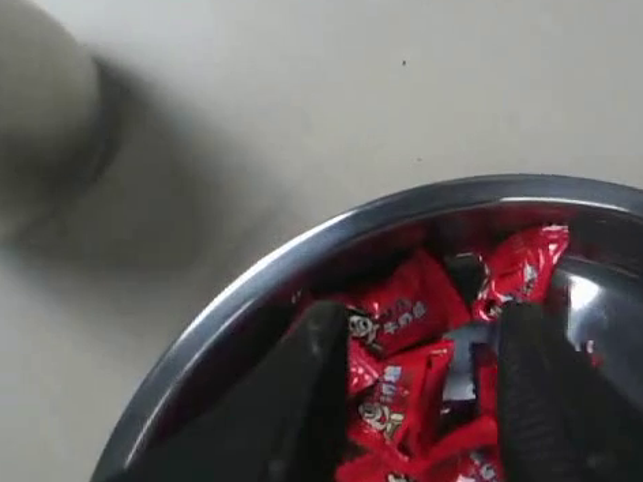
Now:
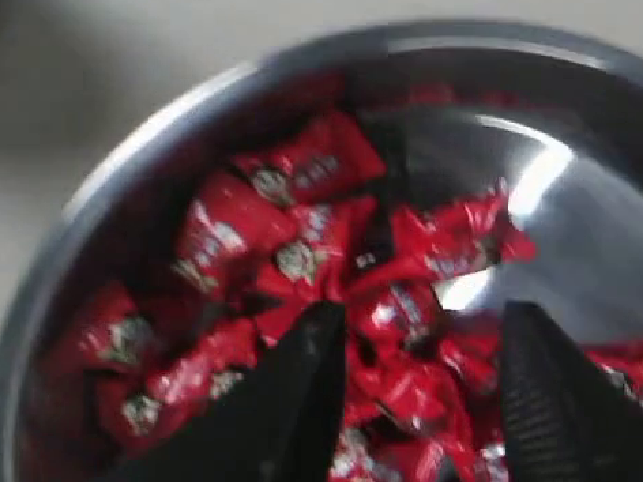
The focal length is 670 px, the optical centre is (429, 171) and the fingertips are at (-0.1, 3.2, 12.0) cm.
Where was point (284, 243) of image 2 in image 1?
[368, 391]
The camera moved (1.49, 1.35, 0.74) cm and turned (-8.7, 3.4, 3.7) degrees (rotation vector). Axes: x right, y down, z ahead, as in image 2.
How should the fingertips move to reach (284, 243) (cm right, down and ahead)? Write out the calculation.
In image 1: (368, 391)
Lens distortion: small
Corrected for the turn = (368, 391) rotated by (8.7, -3.4, -3.7) degrees = (341, 289)
Shift in x = 341 − 284 = 57 px
Pixels from centre = 341 − 429 = -88 px
Depth = (focal length × move right − pixels from centre × move ahead) / shift = (670 × 1.49 − (-88) × 0.74) / 57 = (998.3 − (-65.12)) / 57 = 1063.42 / 57 = 18.7 cm
Right of the camera = (x − centre x) × depth / focal length = (284 − 429) × 18.7 / 670 = -4.0 cm
Down from the camera = (y − centre y) × depth / focal length = (243 − 171) × 18.7 / 670 = 2.0 cm
From the fingertips = (right, down, depth) − fingertips = (-4.0, 2.0, 18.7) − (-0.1, 3.2, 12.0) = (-3.9, -1.2, 6.7) cm
Would closing now pinch that exact spot? no
